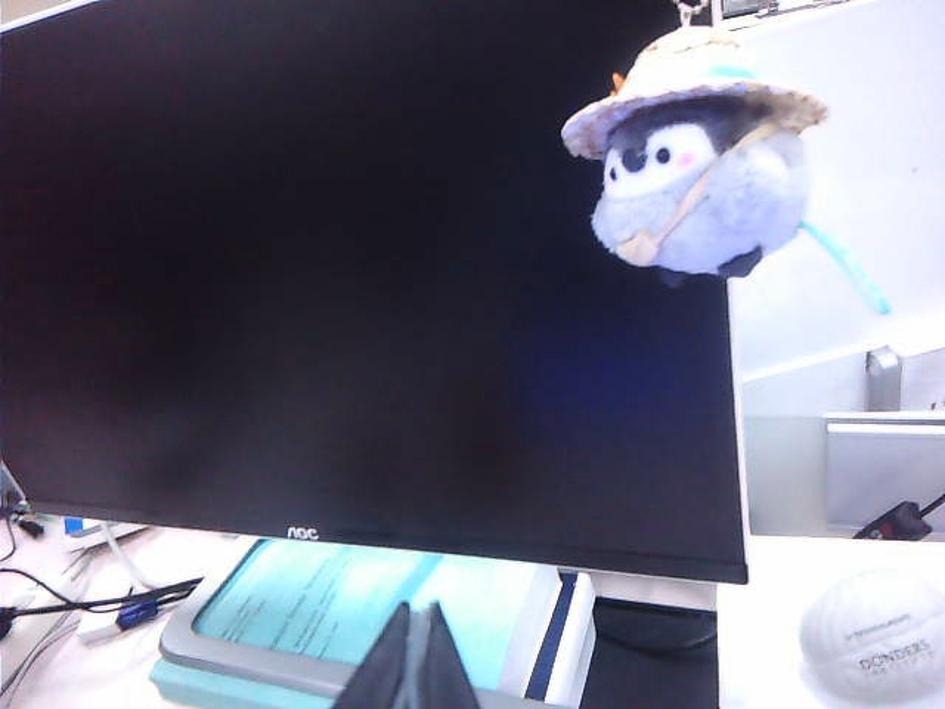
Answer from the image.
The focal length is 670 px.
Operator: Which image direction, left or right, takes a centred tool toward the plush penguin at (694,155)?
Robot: right
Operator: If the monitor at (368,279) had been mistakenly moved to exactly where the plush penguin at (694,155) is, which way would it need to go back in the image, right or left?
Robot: left
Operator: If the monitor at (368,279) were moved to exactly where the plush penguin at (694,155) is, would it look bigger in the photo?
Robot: yes
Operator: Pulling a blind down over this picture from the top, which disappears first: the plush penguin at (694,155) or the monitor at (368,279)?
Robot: the plush penguin
